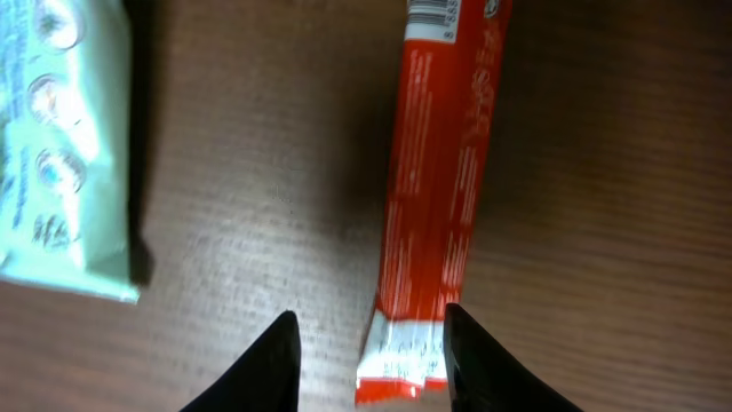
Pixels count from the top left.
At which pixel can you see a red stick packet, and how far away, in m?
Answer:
(440,172), 0.107 m
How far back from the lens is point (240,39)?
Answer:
Looks like 0.111 m.
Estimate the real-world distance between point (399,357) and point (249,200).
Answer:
Around 0.070 m, point to point.
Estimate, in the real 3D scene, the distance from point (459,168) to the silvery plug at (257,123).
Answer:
No silvery plug in view, so I can't say.
